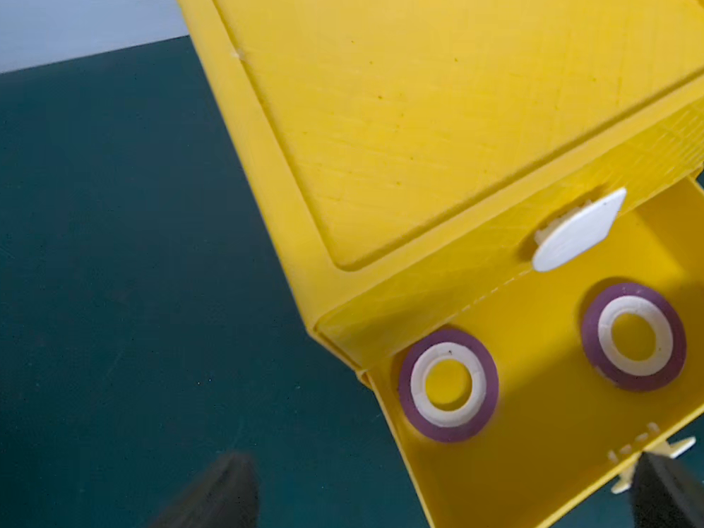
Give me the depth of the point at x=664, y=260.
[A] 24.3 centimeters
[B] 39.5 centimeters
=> A
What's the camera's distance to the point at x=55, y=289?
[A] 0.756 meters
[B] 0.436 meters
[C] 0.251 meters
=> B
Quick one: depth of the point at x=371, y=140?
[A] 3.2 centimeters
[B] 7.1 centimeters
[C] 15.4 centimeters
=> C
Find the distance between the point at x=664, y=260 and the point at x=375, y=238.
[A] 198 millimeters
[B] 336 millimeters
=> A
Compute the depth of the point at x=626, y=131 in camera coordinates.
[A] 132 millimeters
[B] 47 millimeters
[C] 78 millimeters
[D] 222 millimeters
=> A
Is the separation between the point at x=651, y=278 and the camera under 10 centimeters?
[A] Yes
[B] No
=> B
